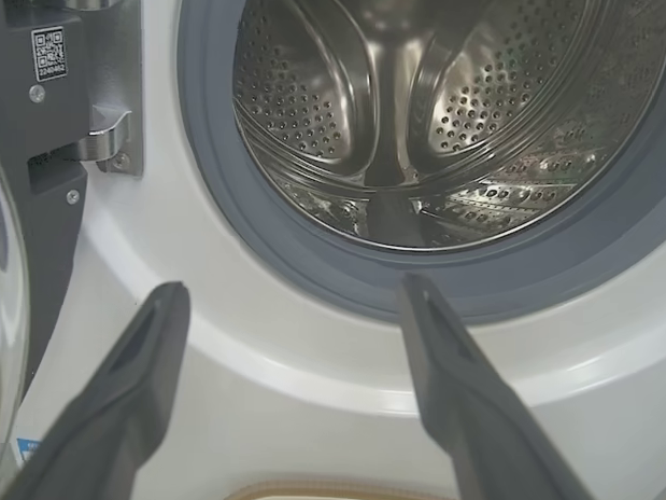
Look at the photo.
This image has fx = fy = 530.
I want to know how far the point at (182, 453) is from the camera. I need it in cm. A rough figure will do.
43 cm
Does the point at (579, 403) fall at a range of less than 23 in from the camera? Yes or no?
Yes
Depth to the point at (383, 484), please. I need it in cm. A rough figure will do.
47 cm
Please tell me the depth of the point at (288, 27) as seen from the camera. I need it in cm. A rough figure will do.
54 cm
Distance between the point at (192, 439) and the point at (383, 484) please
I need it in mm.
163 mm
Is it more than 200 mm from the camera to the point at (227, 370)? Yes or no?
Yes
